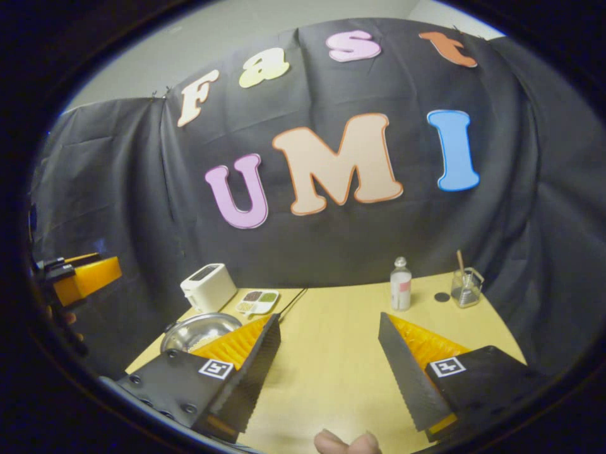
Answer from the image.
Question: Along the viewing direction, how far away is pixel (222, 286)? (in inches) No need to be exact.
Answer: It's roughly 31 in from the lens.

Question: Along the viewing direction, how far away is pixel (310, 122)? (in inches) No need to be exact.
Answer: It's roughly 22 in from the lens.

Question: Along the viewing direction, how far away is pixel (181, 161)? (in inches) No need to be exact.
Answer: It's roughly 31 in from the lens.

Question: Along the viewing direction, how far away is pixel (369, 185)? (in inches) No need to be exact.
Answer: It's roughly 23 in from the lens.

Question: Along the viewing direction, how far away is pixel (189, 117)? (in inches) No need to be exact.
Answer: It's roughly 28 in from the lens.

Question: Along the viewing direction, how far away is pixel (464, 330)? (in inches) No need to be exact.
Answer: It's roughly 13 in from the lens.

